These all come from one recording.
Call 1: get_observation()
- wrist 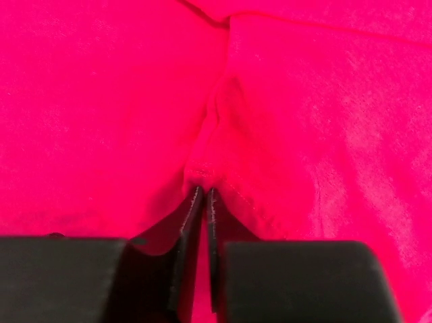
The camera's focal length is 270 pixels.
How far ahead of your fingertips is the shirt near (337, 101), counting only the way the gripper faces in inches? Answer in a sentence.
I'd say 1.0 inches.
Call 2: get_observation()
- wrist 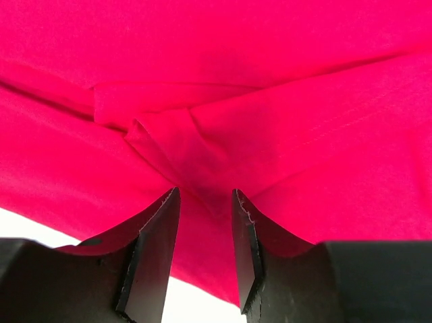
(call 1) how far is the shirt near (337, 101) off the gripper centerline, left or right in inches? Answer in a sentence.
It comes to 2.6 inches right.
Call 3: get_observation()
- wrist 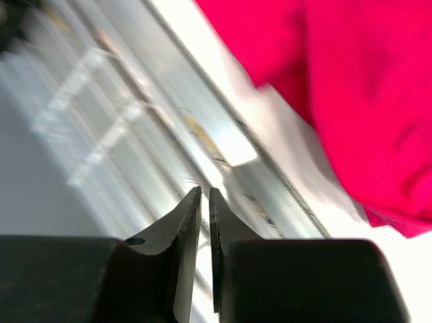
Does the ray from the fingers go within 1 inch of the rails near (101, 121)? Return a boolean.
false
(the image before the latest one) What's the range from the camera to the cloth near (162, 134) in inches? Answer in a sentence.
That's 5.8 inches.
